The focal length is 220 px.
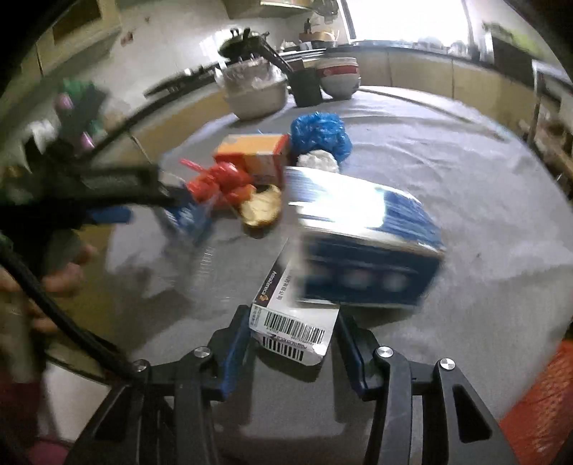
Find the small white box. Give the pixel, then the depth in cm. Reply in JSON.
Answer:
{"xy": [294, 322], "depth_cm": 10.2}

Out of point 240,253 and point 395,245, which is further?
point 240,253

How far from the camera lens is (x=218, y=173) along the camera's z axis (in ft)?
0.69

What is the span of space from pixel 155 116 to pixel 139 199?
24.49 inches

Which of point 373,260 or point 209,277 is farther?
point 209,277

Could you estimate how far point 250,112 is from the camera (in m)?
0.46

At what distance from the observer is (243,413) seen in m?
0.11

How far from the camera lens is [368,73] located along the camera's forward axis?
103.5 centimetres

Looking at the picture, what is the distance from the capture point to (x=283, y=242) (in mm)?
185

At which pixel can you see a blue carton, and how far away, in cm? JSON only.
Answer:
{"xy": [362, 247], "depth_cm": 8.7}

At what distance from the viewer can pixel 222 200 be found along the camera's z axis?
219mm

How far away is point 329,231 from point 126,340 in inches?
8.24

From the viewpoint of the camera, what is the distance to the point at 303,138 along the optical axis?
8.47 inches

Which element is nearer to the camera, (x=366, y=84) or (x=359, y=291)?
(x=359, y=291)

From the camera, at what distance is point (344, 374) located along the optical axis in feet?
0.36

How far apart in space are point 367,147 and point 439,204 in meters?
0.13

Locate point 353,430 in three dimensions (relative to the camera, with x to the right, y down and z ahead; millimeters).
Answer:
(34, 97, 87)

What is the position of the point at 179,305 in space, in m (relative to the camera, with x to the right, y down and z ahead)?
(-0.095, 0.046, 0.170)

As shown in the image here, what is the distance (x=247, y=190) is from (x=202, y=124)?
636 mm
